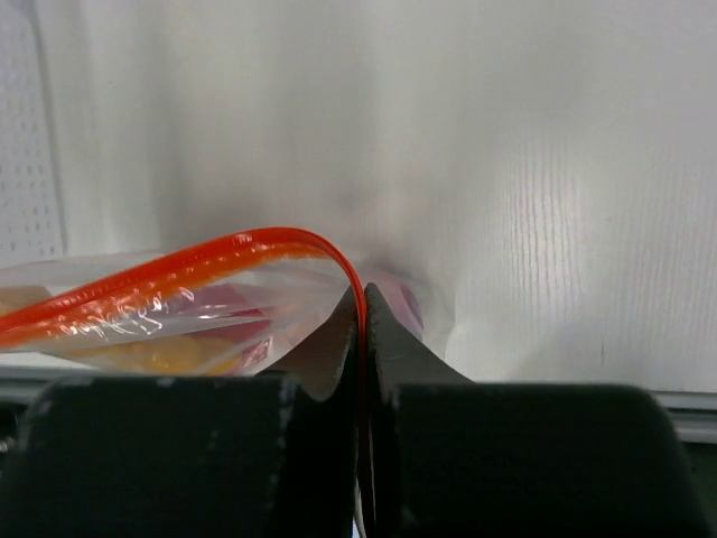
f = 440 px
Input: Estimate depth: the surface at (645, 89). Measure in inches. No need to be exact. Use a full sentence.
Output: The surface at (645, 89) is at a depth of 11 inches.
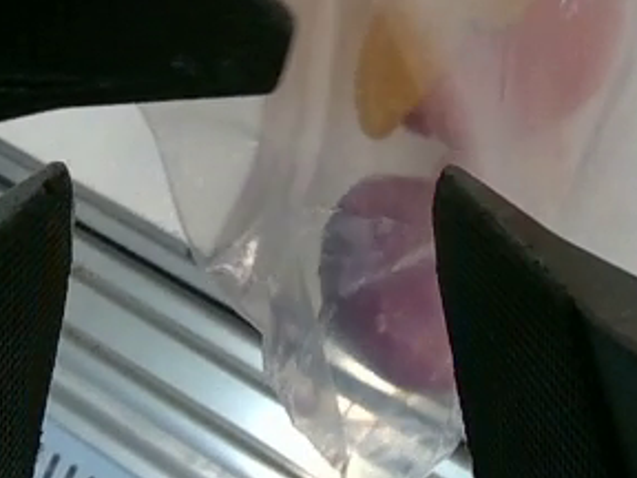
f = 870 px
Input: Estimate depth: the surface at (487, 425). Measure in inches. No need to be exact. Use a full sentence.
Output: The surface at (487, 425) is at a depth of 5 inches.
